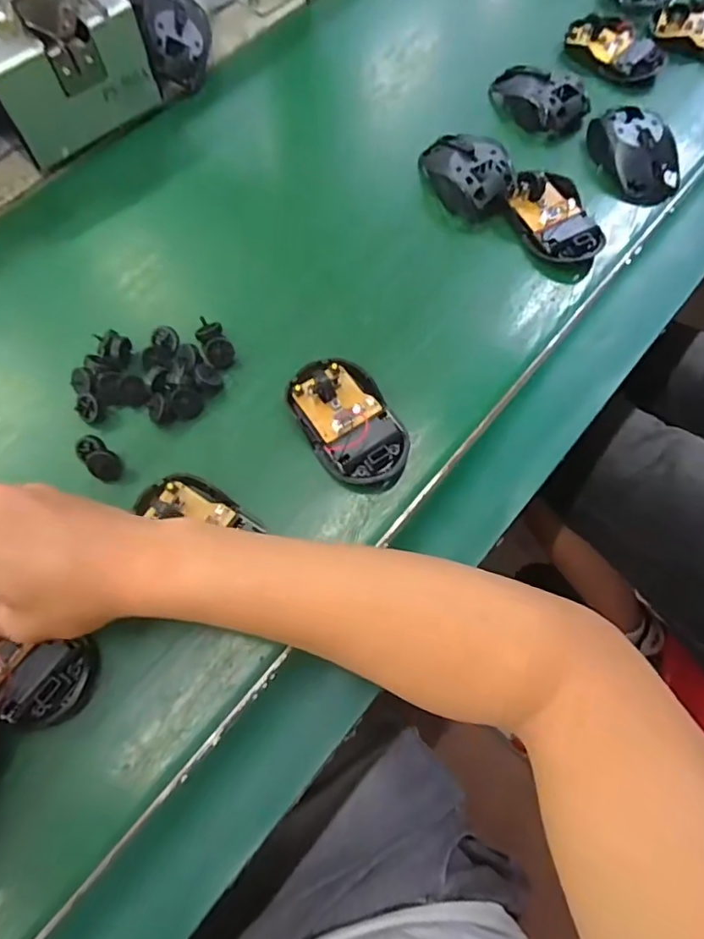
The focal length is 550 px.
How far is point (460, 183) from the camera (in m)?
0.428
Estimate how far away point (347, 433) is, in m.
0.363
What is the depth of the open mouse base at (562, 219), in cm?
43.0
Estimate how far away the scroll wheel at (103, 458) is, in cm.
36.0
